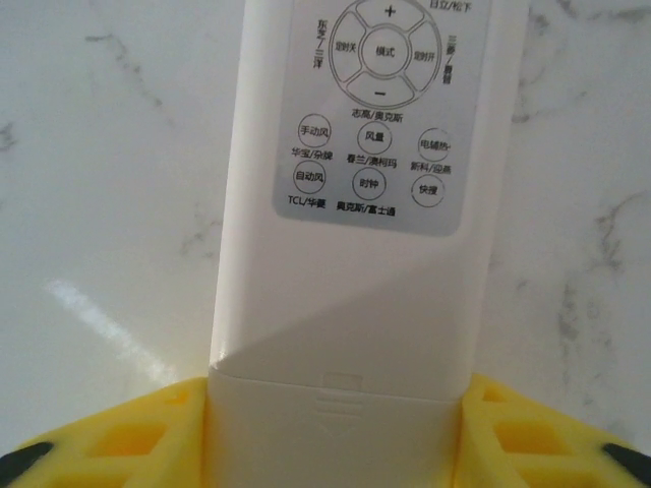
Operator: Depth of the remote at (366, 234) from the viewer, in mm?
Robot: ~78 millimetres.
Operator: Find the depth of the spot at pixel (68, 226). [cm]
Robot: ~9.8 centimetres.
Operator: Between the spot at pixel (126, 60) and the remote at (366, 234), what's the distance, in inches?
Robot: ~2.9 inches.
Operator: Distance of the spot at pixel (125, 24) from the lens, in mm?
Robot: ~95 millimetres.
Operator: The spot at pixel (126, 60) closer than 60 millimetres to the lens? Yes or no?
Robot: No.
